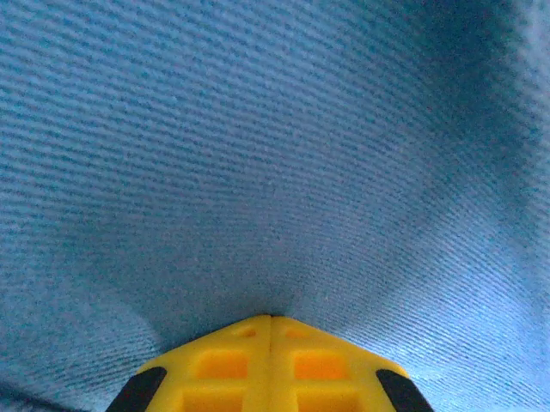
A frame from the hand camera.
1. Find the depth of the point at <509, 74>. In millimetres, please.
It's about 65 millimetres away.
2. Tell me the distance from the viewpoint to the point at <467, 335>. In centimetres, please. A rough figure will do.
It's 10 centimetres away.
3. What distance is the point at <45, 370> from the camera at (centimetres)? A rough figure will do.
It's about 8 centimetres away.
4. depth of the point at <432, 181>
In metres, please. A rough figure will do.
0.08 metres from the camera.
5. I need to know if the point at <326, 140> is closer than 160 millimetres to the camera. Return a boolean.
True
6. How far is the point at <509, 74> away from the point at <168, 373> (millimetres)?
It comes to 87 millimetres.
